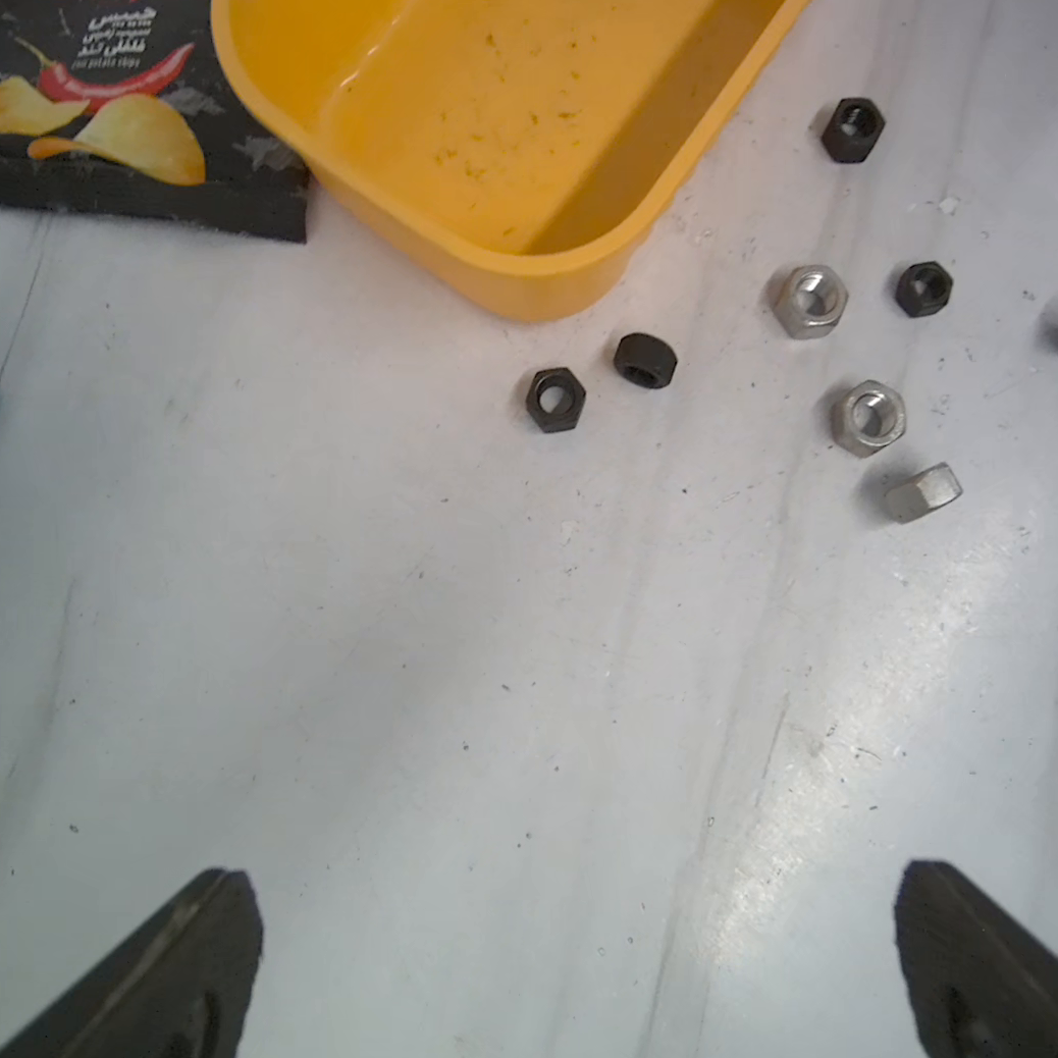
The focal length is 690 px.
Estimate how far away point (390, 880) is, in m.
0.24
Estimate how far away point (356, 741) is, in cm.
24.5
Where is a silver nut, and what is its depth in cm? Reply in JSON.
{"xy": [865, 417], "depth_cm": 26.7}
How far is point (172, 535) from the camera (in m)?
0.25
